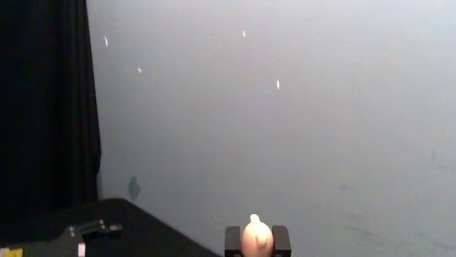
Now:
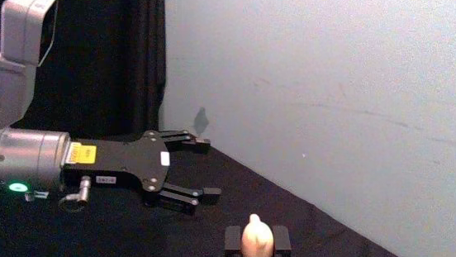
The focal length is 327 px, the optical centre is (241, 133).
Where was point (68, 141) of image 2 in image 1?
out of view
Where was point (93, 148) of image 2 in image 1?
[20, 251]
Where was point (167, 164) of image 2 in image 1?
[82, 255]
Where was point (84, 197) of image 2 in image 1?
out of view
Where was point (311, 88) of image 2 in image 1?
[213, 163]
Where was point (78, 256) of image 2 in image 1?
out of view
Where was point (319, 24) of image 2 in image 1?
[213, 113]
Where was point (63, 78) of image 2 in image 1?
out of view
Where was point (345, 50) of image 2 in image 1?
[233, 134]
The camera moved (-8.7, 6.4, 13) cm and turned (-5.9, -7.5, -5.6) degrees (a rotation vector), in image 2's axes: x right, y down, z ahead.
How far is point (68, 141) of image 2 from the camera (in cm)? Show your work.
Same point in image 1: out of view, so can't triangulate
Depth by eye ≈ 31.6 cm
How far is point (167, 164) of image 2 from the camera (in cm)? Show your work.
Same point in image 1: (82, 255)
Lens distortion: small
Corrected for the turn = (82, 255) rotated by (5.9, 7.5, 5.6) degrees = (127, 200)
Parallax in x = 127 - 167 = -40 px
Pixels from centre = 127 - 241 = -114 px
Depth = (focal length · move right - pixels from centre · move ahead) / parallax = (327 · (-8.7) - (-114) · 13) / (-40) = (-2844.9 - (-1482)) / (-40) = -1362.9 / (-40) = 34.1 cm
